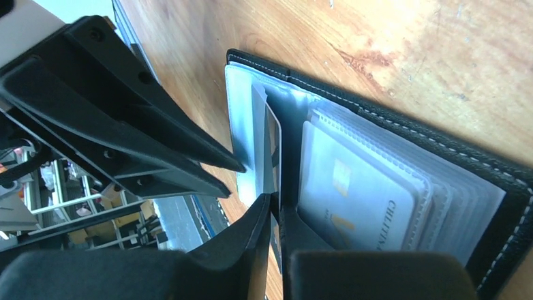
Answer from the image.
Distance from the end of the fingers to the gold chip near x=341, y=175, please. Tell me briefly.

59 millimeters from the fingertips.

